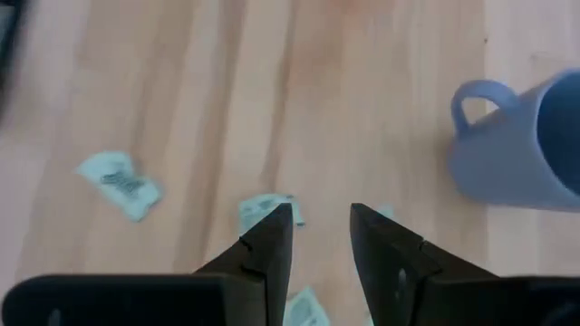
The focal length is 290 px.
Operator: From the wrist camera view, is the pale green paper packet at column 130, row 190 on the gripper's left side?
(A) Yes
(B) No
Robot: A
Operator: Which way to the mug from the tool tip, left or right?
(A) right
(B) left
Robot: A
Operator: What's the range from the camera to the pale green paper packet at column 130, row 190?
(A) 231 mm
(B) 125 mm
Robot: A
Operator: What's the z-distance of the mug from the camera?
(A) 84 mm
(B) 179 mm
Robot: B
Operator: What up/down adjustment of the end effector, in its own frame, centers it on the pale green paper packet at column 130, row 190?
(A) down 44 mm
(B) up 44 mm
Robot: A
